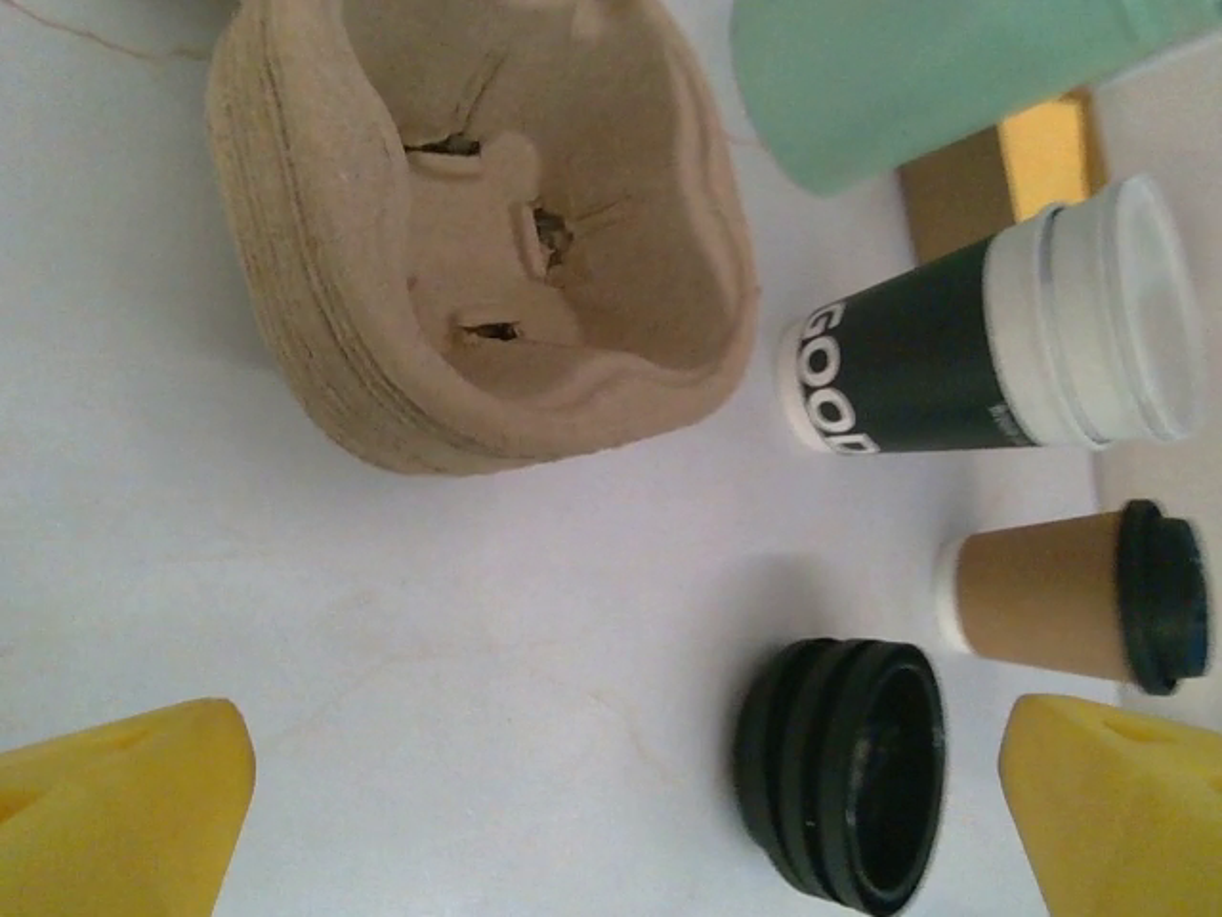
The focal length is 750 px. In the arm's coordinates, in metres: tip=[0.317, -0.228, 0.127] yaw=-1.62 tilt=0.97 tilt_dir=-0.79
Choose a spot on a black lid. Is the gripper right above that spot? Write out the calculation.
Black lid: pixel (1159, 572)
Spot straight below the gripper: (290, 684)
Offset right in the image ~ 0.323 m
Offset up in the image ~ 0.029 m
Image right, in the arm's axes = (cos(yaw), sin(yaw)) = (cos(-1.62), sin(-1.62)) = (-0.049, -0.999)
Image up, in the arm's axes = (-sin(yaw), cos(yaw)) = (0.999, -0.049)
Move = offset right * image right + offset up * image up = 0.323 * (-0.049, -0.999) + 0.029 * (0.999, -0.049) = (0.013, -0.324) m
Target = tip + move = (0.317, -0.228) + (0.013, -0.324) = (0.330, -0.552) m
Distance to move = sqrt(0.013**2 + (-0.324)**2) = 0.324 m
Lined up (within 0.02 m)? 0.324 >= 0.02, so no
